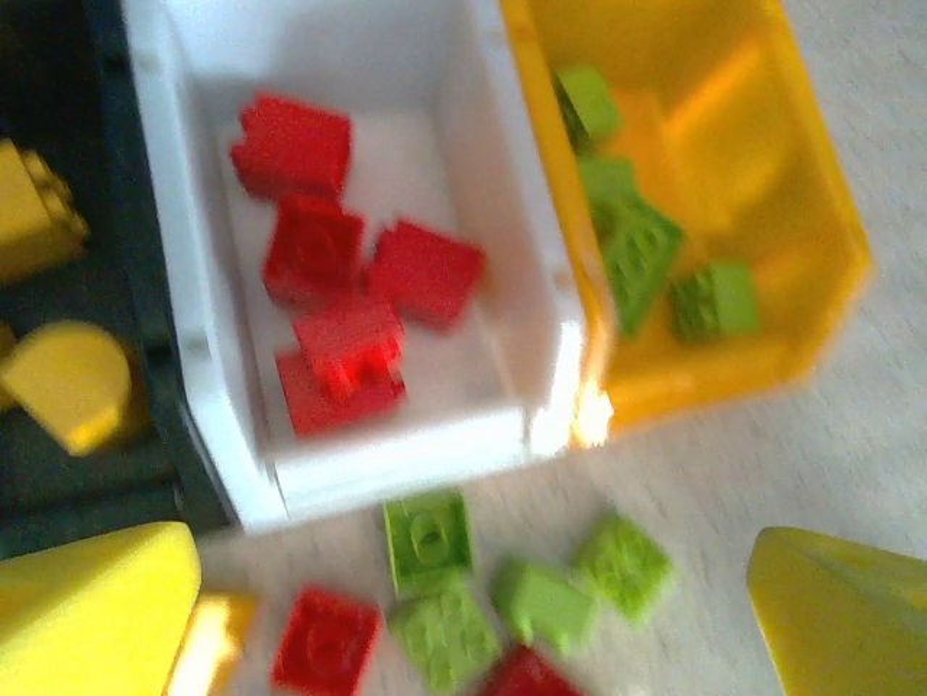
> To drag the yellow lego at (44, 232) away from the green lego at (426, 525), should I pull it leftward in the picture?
Yes.
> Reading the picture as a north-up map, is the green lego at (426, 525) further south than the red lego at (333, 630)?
No.
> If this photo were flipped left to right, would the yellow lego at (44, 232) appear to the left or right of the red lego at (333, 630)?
Right.
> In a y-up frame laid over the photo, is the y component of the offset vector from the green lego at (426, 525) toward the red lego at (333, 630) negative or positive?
Negative.
